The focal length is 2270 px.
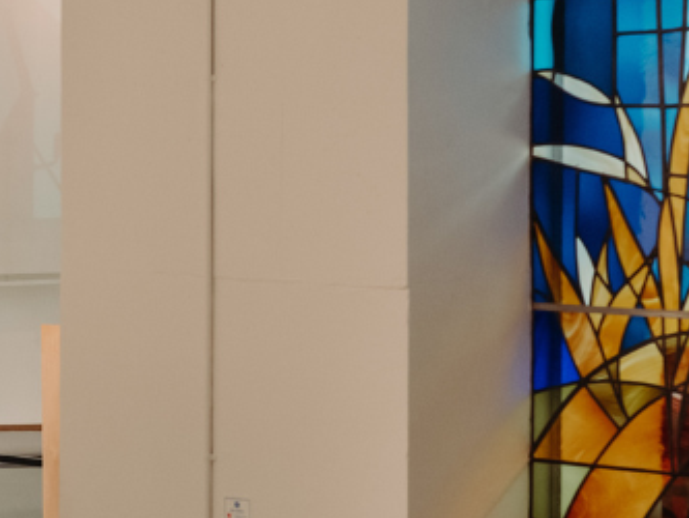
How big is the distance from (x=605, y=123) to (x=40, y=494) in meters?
6.45

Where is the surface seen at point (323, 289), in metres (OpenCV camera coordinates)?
(-0.07, 0.10, 7.72)

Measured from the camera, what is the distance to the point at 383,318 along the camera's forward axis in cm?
755

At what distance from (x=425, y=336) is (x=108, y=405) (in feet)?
4.61

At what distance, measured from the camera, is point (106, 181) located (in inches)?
329

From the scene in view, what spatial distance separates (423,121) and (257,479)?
1402mm

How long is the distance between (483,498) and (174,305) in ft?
4.23

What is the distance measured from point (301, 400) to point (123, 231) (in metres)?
1.02

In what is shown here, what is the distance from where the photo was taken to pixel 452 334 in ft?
25.3

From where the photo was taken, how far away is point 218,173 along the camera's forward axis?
26.3 feet

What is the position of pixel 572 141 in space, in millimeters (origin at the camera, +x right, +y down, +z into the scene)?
(794, -411, 8001)

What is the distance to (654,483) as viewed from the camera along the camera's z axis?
25.8 feet

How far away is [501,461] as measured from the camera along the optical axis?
7.96 m

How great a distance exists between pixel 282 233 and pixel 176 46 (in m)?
0.82

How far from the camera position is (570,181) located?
8.01 m

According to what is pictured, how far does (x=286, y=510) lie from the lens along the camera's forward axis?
7.85 meters

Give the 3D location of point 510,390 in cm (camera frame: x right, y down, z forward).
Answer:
(57, 45, 798)

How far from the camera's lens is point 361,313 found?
761 cm
